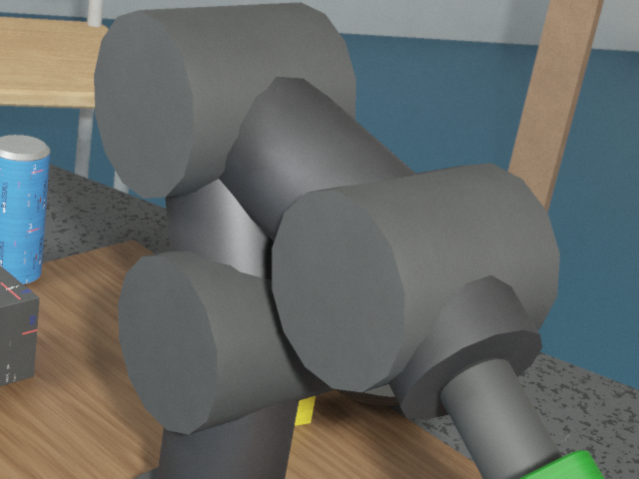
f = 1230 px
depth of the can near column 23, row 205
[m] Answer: 1.104 metres
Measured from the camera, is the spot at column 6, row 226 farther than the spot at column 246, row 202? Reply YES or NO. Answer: YES
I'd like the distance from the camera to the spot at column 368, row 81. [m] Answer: 3.950 metres
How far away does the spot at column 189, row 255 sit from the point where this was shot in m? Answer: 0.723 metres
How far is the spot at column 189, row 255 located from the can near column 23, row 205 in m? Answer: 0.428 metres
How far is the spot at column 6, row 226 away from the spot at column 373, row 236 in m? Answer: 0.584 metres
